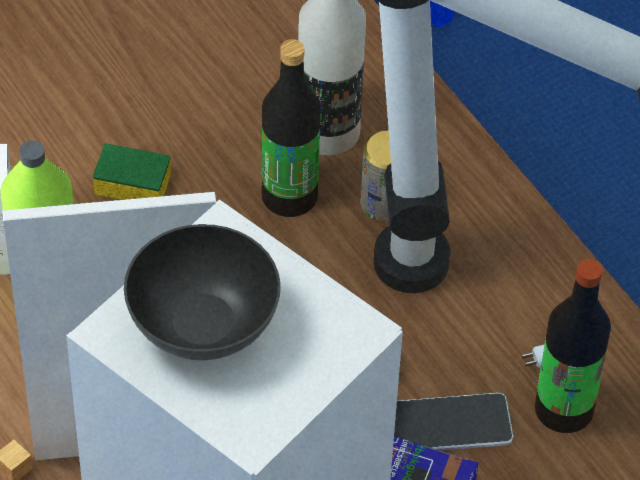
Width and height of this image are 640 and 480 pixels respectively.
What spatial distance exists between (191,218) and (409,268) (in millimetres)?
573

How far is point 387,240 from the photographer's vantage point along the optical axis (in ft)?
10.832

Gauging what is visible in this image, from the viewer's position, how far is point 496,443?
10.334 ft

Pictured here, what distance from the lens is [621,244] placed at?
13.513 ft

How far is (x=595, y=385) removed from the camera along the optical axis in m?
3.104

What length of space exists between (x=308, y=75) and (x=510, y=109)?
3.382ft

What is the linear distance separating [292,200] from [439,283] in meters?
0.226

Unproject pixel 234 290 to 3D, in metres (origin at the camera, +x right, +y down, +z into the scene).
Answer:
(-0.091, 0.054, 2.666)

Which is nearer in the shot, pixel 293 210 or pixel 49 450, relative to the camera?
pixel 49 450

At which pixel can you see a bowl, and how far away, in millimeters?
(202, 291), 2670 millimeters

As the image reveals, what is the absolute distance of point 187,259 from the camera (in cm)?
266.8

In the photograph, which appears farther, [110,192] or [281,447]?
[110,192]

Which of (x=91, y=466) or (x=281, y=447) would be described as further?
(x=91, y=466)

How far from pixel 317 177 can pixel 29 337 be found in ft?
1.897

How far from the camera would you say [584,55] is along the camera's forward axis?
289.3cm

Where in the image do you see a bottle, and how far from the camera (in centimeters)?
(574, 355), 303.0 centimeters

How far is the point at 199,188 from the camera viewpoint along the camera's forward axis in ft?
11.125

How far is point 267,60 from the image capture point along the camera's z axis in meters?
3.530

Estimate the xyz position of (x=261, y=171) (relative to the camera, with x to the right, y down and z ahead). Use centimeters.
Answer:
(-8.0, -9.3, 341.1)
